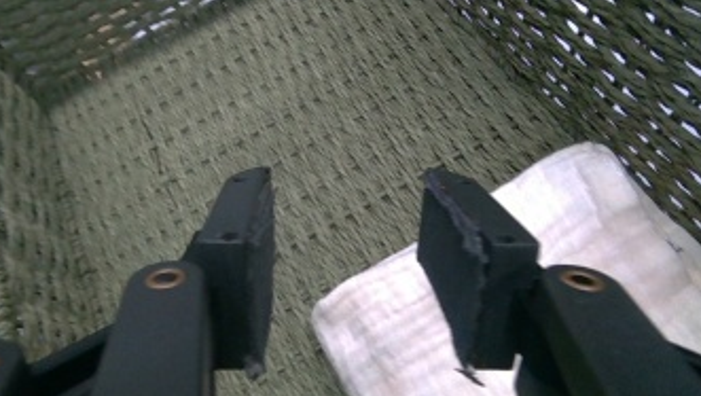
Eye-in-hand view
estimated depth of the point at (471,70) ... 0.250m
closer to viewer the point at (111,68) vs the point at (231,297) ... the point at (231,297)
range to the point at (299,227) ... 0.223m
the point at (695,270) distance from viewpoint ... 0.180m
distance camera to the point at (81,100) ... 0.279m
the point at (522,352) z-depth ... 0.079m
